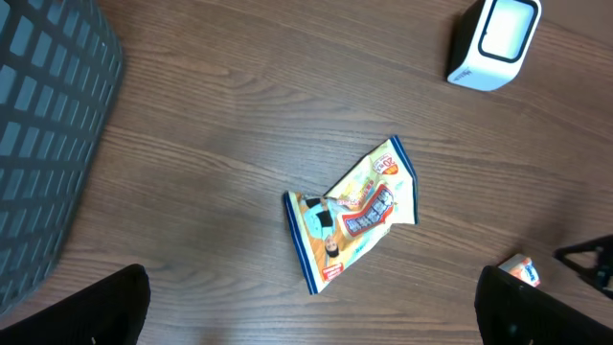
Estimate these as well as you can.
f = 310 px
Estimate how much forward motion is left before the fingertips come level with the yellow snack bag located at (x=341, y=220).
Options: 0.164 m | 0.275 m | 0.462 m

0.275 m

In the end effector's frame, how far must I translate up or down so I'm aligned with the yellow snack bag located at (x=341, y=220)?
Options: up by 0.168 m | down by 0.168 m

down by 0.168 m

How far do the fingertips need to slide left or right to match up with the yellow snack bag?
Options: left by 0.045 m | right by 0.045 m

right by 0.045 m

